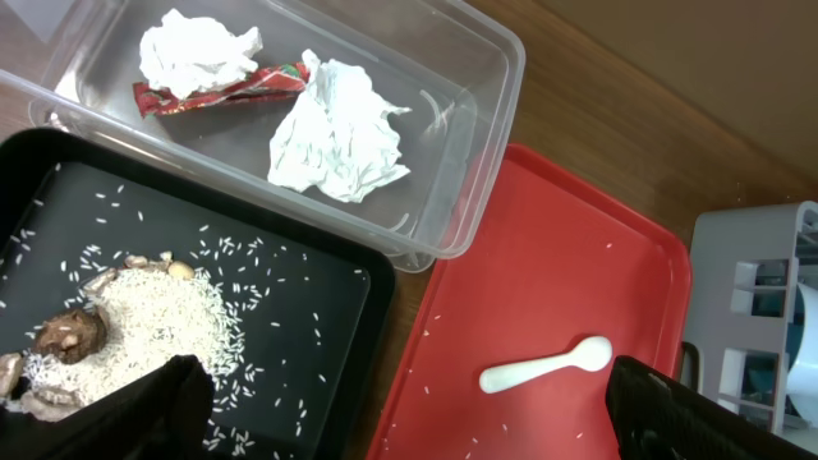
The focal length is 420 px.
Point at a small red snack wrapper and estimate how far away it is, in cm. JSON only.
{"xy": [274, 83], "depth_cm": 32.4}
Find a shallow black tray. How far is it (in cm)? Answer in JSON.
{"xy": [336, 285], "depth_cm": 34.6}
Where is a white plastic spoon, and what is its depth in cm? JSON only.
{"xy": [589, 357], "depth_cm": 41.3}
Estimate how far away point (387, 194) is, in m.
0.370
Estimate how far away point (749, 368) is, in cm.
40.1
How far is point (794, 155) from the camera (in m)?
0.566
